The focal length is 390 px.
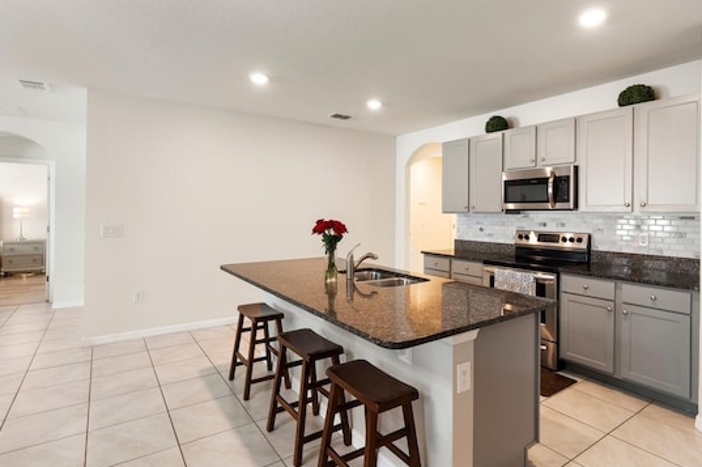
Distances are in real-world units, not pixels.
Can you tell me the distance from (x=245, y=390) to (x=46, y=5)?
108 inches

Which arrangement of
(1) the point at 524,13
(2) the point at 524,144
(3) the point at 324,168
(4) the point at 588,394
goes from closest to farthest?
(1) the point at 524,13
(4) the point at 588,394
(2) the point at 524,144
(3) the point at 324,168

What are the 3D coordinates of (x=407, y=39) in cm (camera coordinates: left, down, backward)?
(-39, -135, -263)

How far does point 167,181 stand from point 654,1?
445 cm

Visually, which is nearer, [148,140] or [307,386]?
[307,386]

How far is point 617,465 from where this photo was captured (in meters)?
2.10

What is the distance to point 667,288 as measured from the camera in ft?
8.62

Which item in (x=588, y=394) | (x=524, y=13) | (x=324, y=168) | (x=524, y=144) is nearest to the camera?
(x=524, y=13)

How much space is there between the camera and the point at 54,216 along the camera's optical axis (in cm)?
561

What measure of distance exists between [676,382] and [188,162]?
15.8ft

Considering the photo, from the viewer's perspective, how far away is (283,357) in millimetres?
2517

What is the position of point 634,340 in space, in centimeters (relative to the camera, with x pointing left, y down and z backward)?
(-210, 79, -282)

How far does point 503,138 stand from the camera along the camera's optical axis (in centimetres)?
404

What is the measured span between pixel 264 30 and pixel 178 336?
10.9ft

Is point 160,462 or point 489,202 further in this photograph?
point 489,202

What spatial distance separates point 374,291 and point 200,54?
2.22m

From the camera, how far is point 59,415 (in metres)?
2.76

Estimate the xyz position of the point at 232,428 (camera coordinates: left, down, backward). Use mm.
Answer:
(744, 1224, -2563)

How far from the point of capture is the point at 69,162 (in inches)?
218

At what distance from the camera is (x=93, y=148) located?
399 cm

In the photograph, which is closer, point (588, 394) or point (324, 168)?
point (588, 394)

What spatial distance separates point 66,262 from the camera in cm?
567

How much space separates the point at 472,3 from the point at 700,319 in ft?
7.94
